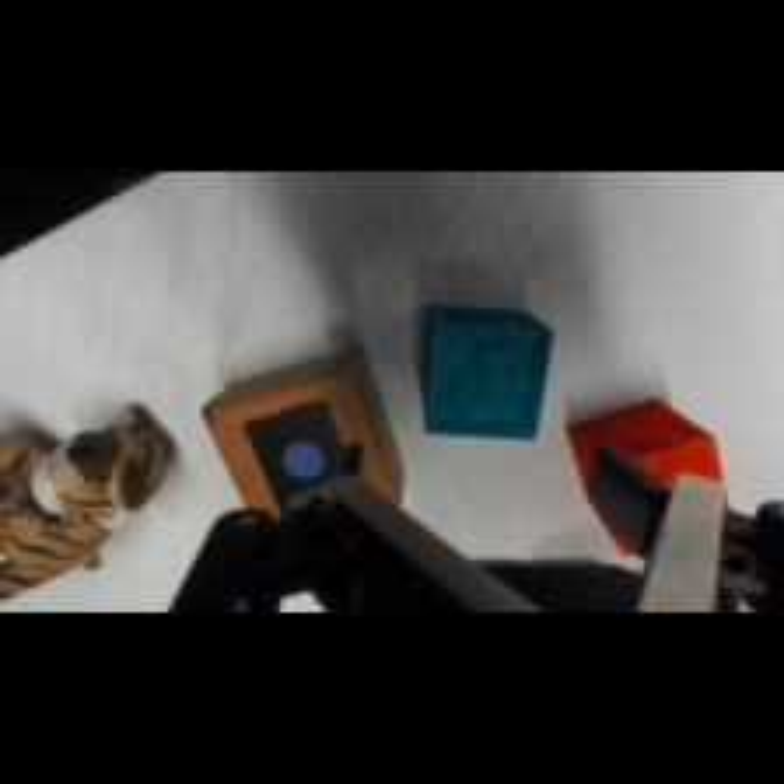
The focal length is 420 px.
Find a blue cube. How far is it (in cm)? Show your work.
Pixel: (484, 369)
Opposite edges: (422, 369), (544, 376)
Size in the image = sqrt((544 - 422)^2 + (376 - 369)^2) = 122 px
Physical size ≈ 5.6 cm
Distance = focal length * physical size / size in the image = 420 * 5.6 / 122 = 19.3 cm
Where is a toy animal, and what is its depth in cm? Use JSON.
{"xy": [75, 491], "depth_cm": 22.3}
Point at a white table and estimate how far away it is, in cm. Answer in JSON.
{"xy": [211, 281], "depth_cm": 23.6}
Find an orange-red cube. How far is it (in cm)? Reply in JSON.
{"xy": [649, 453], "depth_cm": 20.9}
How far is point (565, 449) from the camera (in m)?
0.258
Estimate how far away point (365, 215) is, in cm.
22.1
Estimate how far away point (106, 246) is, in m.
0.234
